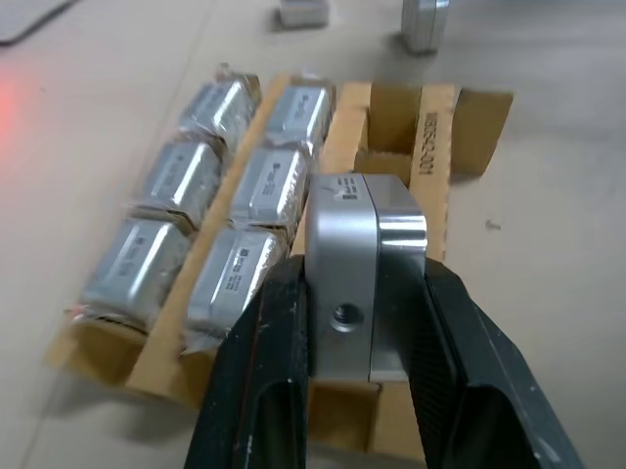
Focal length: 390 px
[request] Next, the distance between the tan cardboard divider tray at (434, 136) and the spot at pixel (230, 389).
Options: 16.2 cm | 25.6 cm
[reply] 16.2 cm
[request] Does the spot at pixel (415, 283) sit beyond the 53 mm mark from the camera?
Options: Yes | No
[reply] Yes
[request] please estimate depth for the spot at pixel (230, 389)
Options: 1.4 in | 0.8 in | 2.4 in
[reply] 2.4 in
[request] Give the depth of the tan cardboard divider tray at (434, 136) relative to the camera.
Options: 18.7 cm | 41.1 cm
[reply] 18.7 cm
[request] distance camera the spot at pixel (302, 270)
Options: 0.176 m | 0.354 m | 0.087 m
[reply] 0.087 m
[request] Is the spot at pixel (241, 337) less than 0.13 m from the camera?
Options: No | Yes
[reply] Yes
